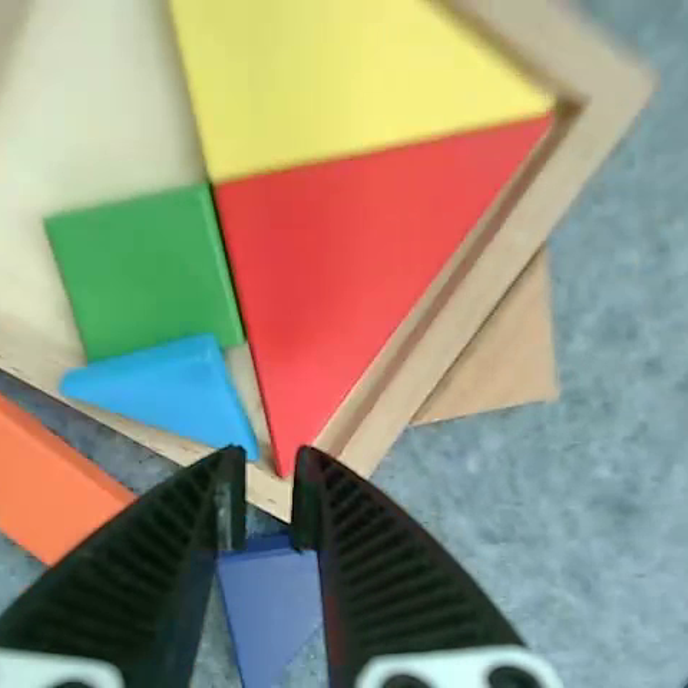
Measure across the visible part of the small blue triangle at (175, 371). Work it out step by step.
True size ≈ 2.1 cm
Opposite edges: (157, 425), (187, 337)
Size in pixels = sqrt((187 - 157)^2 + (425 - 337)^2) = 93 px
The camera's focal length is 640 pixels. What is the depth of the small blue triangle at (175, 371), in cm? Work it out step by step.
Depth = focal length * true size / size in pixels = 640 * 2.1 / 93 = 14.5 cm
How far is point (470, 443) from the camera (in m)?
0.159
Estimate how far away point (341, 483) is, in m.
0.110
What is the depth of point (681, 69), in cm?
13.1
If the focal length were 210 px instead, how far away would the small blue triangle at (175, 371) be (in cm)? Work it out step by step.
Depth = focal length * true size / size in pixels = 210 * 2.1 / 93 = 4.7 cm
